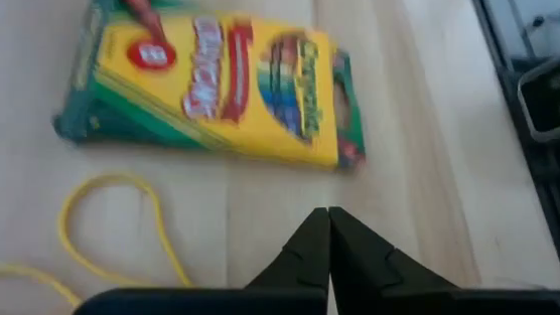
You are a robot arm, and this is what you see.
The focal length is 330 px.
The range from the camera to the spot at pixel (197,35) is 14 centimeters.
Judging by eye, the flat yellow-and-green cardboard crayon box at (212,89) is 13 centimeters from the camera.
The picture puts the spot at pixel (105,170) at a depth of 12 centimeters.
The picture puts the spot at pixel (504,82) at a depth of 22 centimeters.
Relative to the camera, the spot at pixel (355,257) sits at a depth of 7 centimeters.
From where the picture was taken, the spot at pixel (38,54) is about 13 centimeters away.
